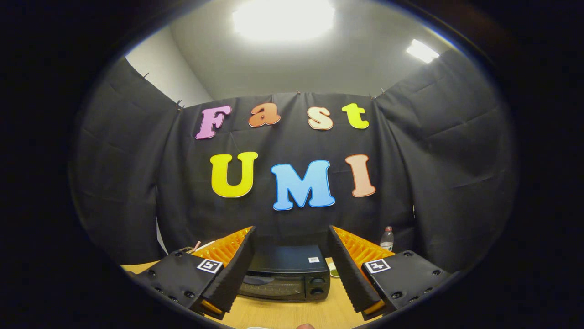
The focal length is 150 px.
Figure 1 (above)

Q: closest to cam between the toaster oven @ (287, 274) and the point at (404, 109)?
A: toaster oven @ (287, 274)
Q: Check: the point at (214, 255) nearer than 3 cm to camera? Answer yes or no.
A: No
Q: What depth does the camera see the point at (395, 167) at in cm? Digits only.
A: 80.7
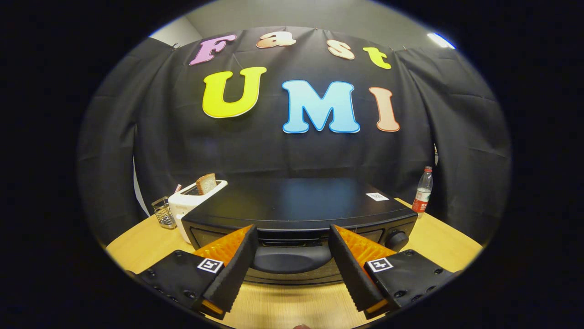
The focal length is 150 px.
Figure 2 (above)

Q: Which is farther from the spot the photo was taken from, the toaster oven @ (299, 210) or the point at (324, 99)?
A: point at (324, 99)
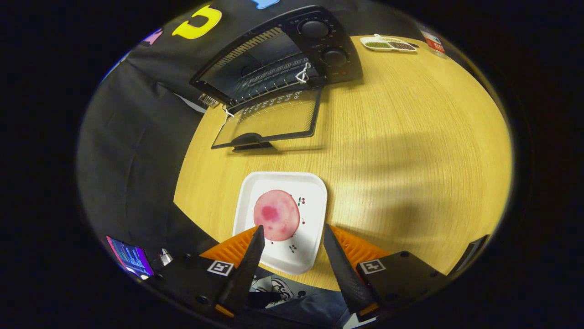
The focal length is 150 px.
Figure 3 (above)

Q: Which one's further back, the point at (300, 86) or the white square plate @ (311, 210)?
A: point at (300, 86)
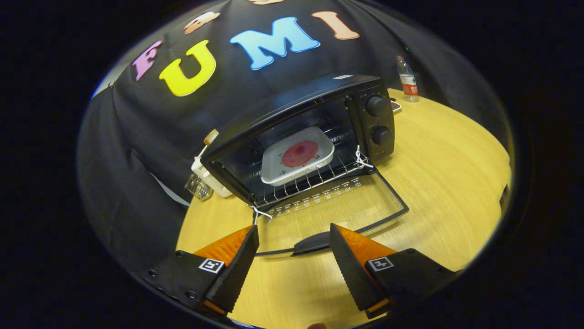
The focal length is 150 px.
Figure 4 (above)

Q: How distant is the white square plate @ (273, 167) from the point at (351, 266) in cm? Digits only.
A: 24.4
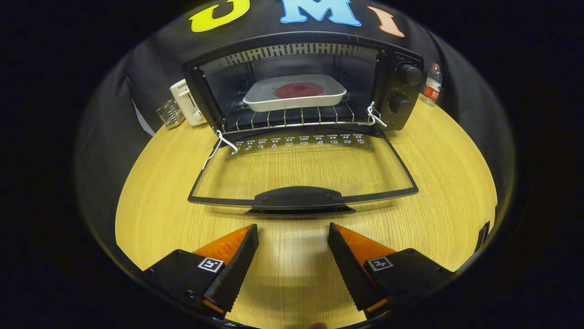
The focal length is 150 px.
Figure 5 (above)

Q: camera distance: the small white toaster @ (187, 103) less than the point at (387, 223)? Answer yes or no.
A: No
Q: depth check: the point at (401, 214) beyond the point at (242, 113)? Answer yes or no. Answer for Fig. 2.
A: No
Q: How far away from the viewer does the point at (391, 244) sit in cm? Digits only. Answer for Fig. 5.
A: 11.8
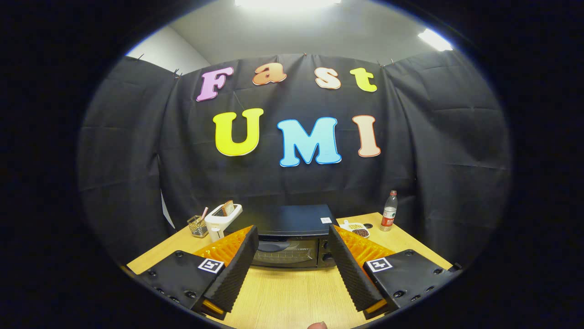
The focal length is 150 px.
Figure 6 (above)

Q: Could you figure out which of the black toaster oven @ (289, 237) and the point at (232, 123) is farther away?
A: point at (232, 123)
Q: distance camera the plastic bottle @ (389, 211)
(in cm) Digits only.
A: 51.6
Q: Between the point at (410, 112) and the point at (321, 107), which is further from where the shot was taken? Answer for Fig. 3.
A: point at (321, 107)
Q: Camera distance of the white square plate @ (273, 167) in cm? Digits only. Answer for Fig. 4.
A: 28.9
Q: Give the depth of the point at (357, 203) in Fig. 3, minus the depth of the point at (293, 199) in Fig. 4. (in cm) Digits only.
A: -11.5
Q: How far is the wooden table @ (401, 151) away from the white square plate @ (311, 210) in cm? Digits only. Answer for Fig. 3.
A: 14.8
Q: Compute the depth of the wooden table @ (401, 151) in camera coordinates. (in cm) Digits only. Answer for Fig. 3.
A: 15.2
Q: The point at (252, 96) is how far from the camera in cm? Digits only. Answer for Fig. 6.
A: 79.9
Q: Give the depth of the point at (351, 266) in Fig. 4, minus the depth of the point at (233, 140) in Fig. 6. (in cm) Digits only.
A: -72.7
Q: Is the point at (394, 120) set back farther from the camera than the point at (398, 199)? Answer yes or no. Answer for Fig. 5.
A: Yes
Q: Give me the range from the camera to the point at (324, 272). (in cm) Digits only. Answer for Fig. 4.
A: 15.7
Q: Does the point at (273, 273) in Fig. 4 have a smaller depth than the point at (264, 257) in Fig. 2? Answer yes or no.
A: No
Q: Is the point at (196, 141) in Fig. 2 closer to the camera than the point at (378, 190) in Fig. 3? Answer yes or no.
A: No
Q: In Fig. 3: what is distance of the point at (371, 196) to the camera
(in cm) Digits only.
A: 15.8
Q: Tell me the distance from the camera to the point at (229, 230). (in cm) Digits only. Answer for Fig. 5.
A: 14.3
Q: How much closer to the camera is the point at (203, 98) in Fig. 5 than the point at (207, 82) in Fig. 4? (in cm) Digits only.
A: 29.5
